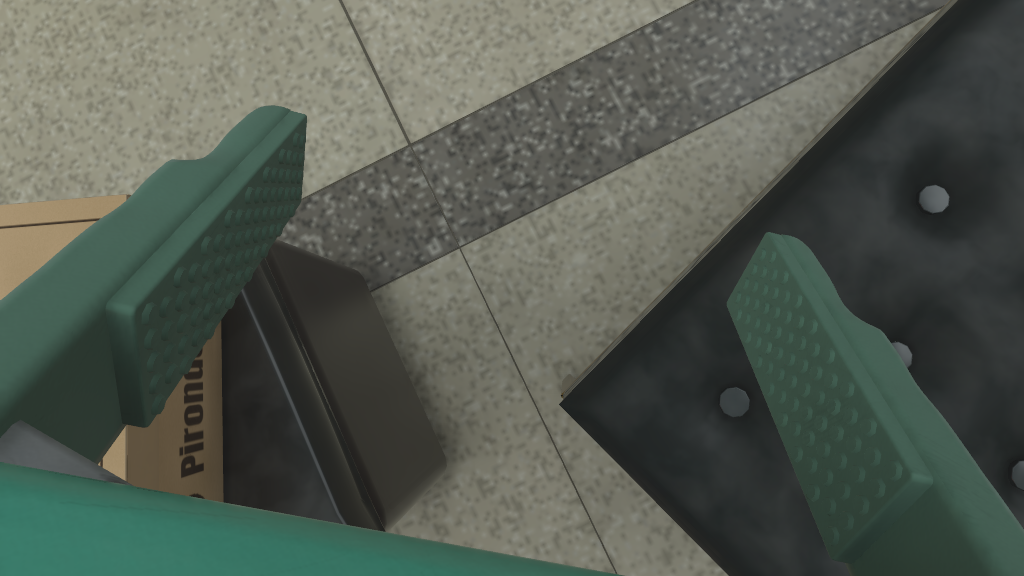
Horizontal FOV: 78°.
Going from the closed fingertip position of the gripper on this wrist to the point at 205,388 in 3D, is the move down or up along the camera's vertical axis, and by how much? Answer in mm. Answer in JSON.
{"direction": "down", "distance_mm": 97}

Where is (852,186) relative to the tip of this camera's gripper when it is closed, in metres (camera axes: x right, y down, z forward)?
(0.258, -0.062, 0.341)

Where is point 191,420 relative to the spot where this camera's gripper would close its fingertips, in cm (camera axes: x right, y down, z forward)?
(-25.0, 11.8, 33.6)

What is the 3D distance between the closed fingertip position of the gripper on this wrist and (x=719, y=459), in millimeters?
393

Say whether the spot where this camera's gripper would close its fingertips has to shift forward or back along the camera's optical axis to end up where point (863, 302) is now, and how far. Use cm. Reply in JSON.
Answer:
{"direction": "forward", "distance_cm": 33.4}

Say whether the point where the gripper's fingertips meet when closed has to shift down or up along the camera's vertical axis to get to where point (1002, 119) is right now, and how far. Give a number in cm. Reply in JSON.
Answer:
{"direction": "up", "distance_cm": 11.3}

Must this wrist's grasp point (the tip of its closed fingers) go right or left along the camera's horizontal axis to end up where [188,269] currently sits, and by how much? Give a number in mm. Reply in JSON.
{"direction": "left", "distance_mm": 51}

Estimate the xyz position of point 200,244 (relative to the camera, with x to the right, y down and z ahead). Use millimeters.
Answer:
(-46, -6, 92)

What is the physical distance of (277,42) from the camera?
101.6cm

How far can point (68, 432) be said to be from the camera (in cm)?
7.4

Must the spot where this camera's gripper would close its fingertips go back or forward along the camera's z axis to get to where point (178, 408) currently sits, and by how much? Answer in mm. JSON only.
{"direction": "forward", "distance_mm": 321}

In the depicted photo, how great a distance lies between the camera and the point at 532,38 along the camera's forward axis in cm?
98.0

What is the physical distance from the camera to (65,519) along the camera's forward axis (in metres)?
0.042

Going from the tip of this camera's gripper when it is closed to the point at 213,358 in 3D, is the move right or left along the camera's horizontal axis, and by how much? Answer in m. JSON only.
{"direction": "left", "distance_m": 0.250}

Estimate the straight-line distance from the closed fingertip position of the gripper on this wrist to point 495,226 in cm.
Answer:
81.4

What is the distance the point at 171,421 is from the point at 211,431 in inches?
2.11

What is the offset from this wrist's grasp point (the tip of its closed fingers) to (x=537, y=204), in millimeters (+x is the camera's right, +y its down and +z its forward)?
(34, -110, 808)

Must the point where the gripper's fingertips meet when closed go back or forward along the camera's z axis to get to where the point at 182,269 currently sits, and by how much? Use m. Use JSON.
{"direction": "back", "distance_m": 0.059}

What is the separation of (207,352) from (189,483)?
0.102m

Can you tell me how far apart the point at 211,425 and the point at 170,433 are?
0.053m
